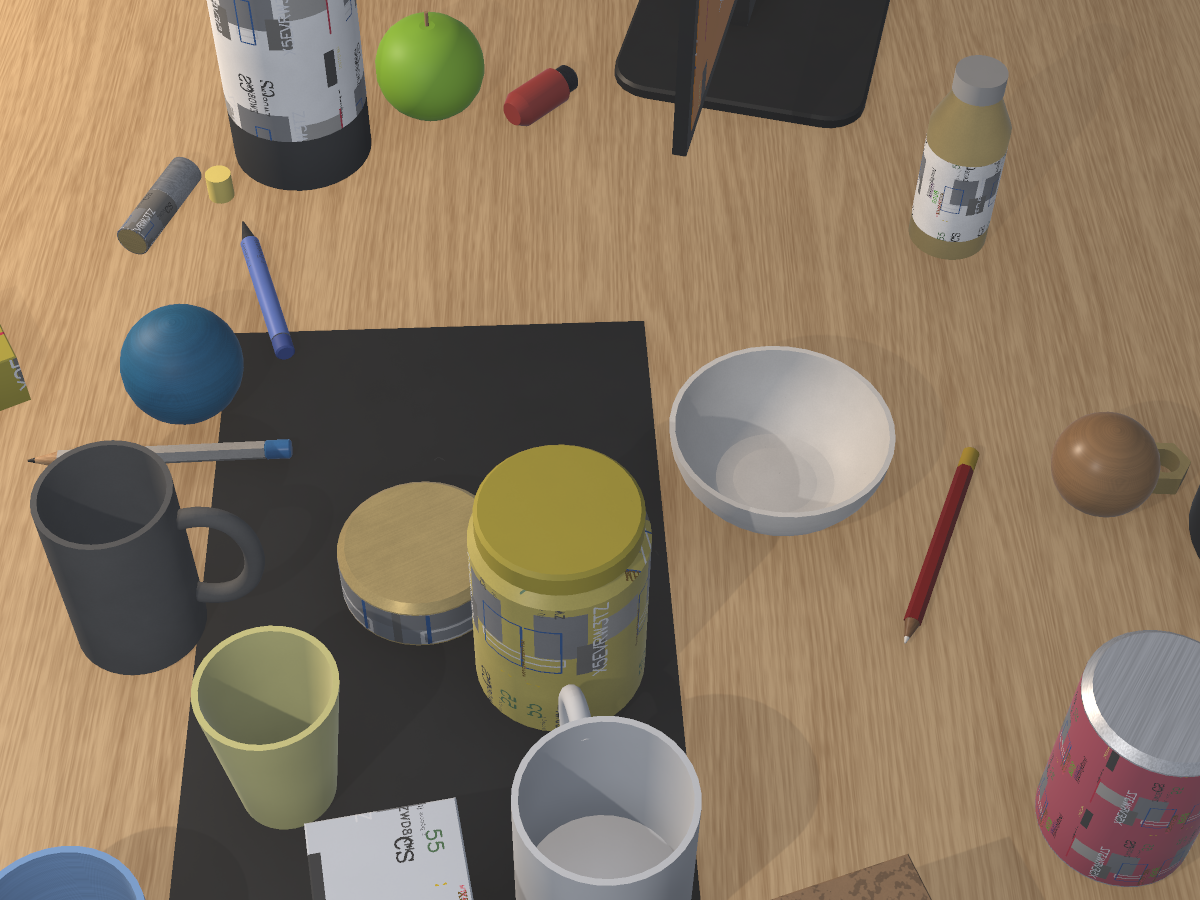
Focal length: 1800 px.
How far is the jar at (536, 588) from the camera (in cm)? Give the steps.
Physical span ≈ 8.2 cm
Endpoints: (470, 588), (648, 588)
Span in pixels = 648 - 470 = 178 px
Depth = focal length · physical span / span in pixels = 1800 · 8.2 / 178 = 82.9 cm
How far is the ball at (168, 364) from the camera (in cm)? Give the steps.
Physical span ≈ 6.5 cm
Endpoints: (120, 364), (243, 364)
Span in pixels = 243 - 120 = 123 px
Depth = focal length · physical span / span in pixels = 1800 · 6.5 / 123 = 95.1 cm
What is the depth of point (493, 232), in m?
1.118
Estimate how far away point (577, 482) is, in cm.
82.2
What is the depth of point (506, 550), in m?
0.796
